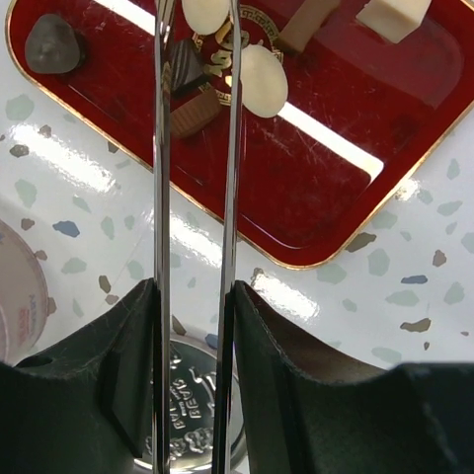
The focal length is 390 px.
<question>If a plan requires the chocolate at column 54, row 46 to be right of the gripper in the camera view, is that requirement met?</question>
<answer>no</answer>
<question>Were this image turned on its side counterclockwise, would the chocolate at column 54, row 46 be shown below or above the brown bar at column 197, row 113?</question>
<answer>below</answer>
<question>Which way should the red tray at column 372, row 104 slide to reach the farther side edge of the photo, left or right?</question>
<answer>left</answer>
<question>Does the part of the red tray at column 372, row 104 lie within pixel columns width / 2 to width?</question>
<answer>yes</answer>
